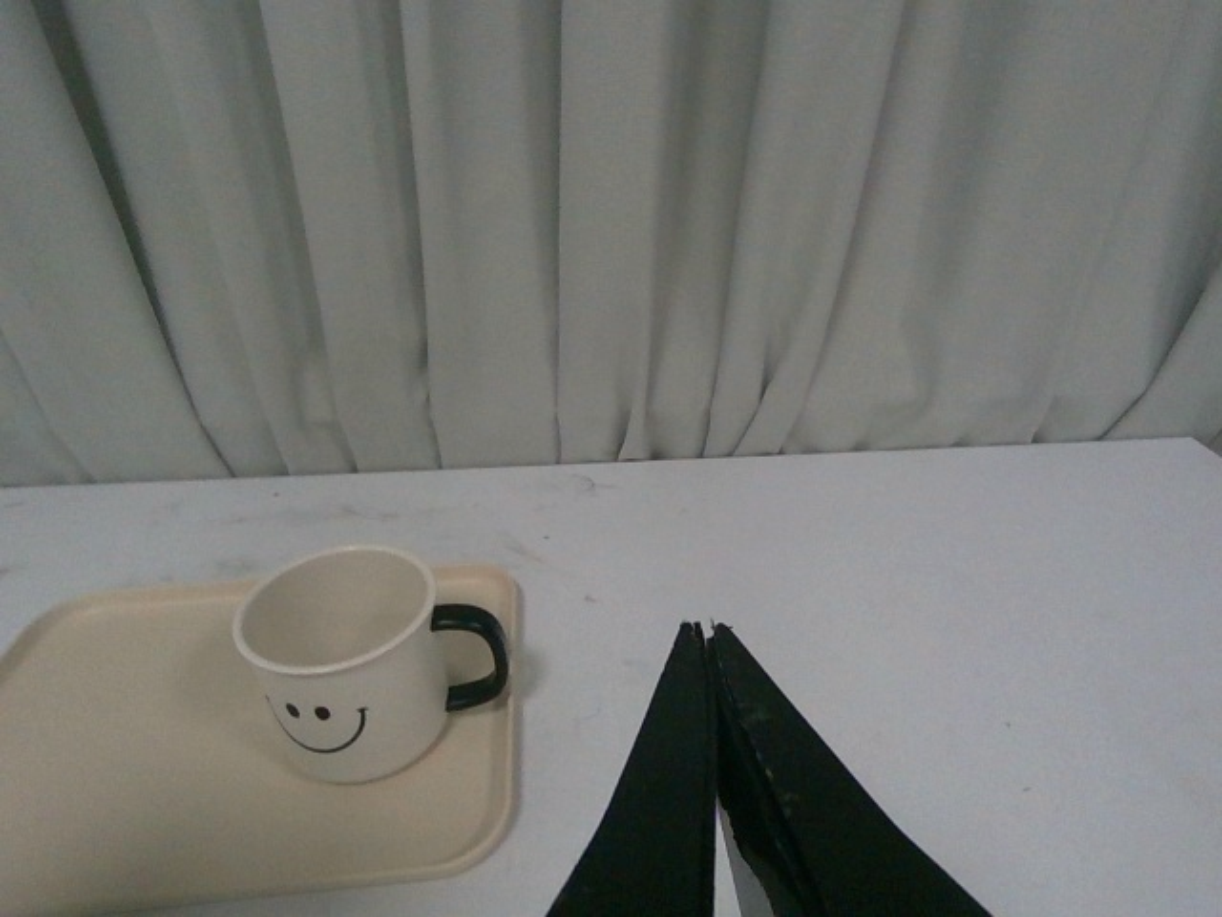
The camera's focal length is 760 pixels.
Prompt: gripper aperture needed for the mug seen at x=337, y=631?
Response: 0.100 m

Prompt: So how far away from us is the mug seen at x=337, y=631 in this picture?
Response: 0.423 m

